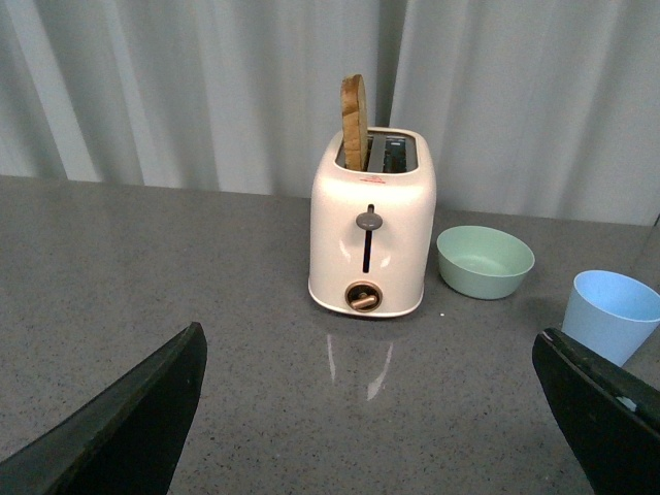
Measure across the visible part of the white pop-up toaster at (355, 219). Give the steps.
True size ≈ 12.0 cm
Edge pixels: (310, 215), (431, 227)
Apparent size = √((431 − 310)² + (227 − 215)²) = 122 px
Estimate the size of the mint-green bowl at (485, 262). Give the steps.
True size ≈ 11.7 cm
Edge pixels: (439, 262), (533, 262)
Apparent size = 533 − 439 = 94 px
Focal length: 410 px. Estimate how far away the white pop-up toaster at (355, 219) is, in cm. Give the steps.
Depth = focal length × true size ÷ apparent size = 410 × 12.0 ÷ 122 = 40.3 cm
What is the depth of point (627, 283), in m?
0.414
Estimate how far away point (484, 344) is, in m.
0.436
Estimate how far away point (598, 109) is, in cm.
61.3
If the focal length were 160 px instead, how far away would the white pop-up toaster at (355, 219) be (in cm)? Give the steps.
Depth = focal length × true size ÷ apparent size = 160 × 12.0 ÷ 122 = 15.7 cm
